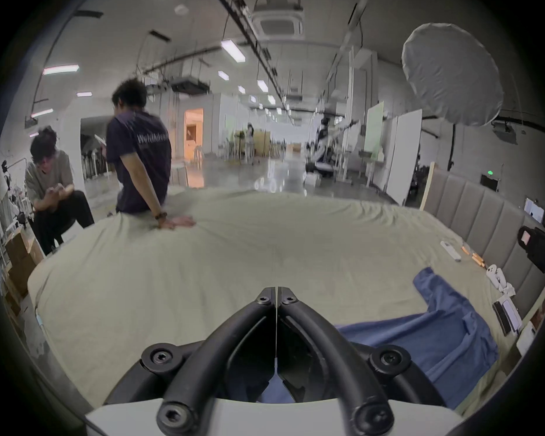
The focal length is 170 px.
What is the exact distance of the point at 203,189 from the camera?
3.313 ft

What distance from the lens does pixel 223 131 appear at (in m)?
6.218

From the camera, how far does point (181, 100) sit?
18.243 ft

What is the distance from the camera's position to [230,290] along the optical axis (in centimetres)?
33.9

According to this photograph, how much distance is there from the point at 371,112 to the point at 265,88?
472.8cm

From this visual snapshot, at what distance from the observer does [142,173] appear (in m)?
0.517

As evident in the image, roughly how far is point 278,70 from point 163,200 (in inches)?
308.34

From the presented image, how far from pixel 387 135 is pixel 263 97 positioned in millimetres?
5410

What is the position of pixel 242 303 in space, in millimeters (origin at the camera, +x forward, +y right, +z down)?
(309, -62, 176)

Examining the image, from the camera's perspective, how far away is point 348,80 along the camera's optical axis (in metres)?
4.693

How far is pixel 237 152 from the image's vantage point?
6057 millimetres

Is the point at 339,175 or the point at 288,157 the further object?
the point at 288,157

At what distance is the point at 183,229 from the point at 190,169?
4.739 metres

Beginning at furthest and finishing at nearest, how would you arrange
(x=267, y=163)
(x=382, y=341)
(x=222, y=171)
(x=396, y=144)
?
(x=267, y=163)
(x=222, y=171)
(x=396, y=144)
(x=382, y=341)

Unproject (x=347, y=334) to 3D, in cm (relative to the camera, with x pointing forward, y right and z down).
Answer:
(24.5, 14.2, 22.3)

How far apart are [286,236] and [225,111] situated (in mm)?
7410

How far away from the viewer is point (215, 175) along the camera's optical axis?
150.51 inches

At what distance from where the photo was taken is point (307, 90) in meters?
5.675

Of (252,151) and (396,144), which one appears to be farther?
(252,151)

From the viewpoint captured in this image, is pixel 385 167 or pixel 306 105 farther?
pixel 306 105

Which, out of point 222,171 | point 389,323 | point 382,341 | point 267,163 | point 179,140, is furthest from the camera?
point 179,140

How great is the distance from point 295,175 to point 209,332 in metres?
4.105

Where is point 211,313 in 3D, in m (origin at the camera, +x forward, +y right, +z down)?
(0.280, -0.120, 0.187)
